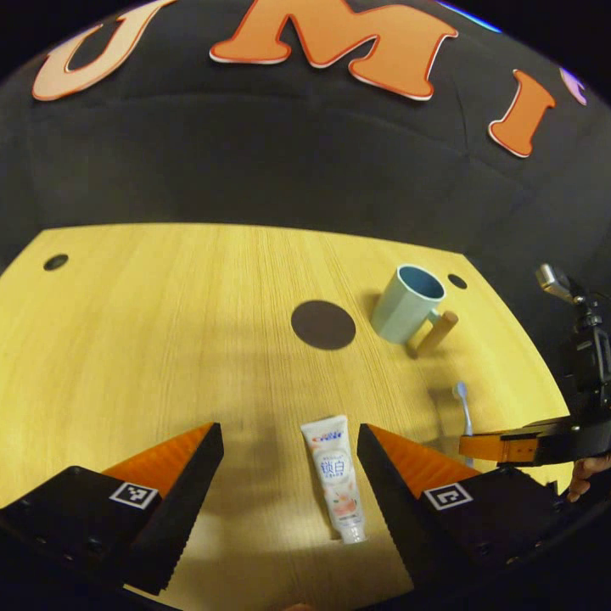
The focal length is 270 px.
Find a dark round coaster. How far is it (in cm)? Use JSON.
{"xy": [323, 325], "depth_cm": 36.8}
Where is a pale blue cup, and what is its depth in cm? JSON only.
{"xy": [414, 294], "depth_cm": 30.1}
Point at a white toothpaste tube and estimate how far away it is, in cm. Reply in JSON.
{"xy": [327, 431], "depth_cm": 25.0}
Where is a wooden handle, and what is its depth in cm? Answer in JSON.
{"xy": [448, 319], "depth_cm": 28.9}
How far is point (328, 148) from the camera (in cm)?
40.5
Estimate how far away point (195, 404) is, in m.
0.256
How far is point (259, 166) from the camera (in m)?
0.431
